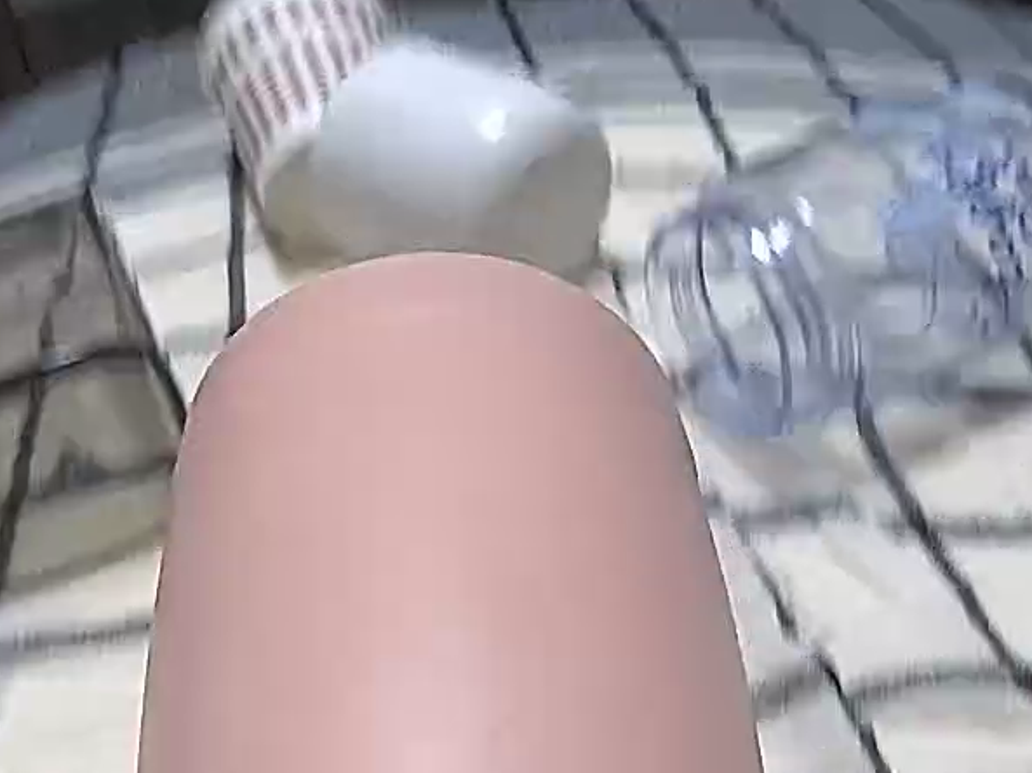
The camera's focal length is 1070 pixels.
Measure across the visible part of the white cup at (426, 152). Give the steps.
True size ≈ 8.5 cm
Endpoints: (305, 142), (608, 168)
Size in the image = √((608 - 305)² + (168 - 142)²) = 304 px
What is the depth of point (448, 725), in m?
0.09
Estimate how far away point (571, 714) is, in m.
0.09
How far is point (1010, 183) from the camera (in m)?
0.22
